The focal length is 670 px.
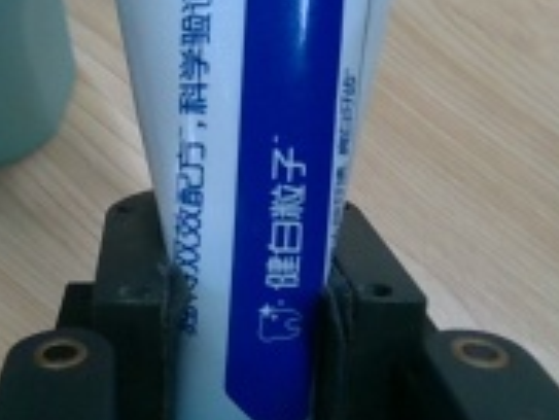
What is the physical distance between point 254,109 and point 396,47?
22.1 cm

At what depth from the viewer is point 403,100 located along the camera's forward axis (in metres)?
0.274

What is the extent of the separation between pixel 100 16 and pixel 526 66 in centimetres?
17.5

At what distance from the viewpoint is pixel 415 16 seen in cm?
28.9

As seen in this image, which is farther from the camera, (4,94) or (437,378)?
(4,94)

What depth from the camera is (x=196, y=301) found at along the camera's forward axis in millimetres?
81

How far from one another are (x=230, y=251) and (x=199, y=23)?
1.03 inches

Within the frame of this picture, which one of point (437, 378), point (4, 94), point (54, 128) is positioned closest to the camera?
point (437, 378)

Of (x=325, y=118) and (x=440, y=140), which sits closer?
(x=325, y=118)

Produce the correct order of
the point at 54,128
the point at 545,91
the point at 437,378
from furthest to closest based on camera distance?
the point at 545,91, the point at 54,128, the point at 437,378

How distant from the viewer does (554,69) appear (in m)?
0.283

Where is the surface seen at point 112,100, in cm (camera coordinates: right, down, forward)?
(-6.8, -4.5, 26.6)

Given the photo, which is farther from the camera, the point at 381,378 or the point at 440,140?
the point at 440,140

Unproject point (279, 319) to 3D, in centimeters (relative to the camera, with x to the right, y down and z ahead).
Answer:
(0.0, 1.3, 8.2)

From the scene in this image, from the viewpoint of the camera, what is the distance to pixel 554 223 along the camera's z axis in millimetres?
257

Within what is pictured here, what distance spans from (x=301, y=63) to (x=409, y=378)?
37mm

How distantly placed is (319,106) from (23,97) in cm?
17.1

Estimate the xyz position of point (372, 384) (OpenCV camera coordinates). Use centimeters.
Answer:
(1.0, 2.0, 7.9)

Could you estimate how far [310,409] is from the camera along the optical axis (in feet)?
0.283

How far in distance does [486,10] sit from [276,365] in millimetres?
247

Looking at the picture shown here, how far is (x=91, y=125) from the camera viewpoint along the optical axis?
0.261 m

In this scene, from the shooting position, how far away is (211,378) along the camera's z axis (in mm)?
82

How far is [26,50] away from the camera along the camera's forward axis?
0.202 m
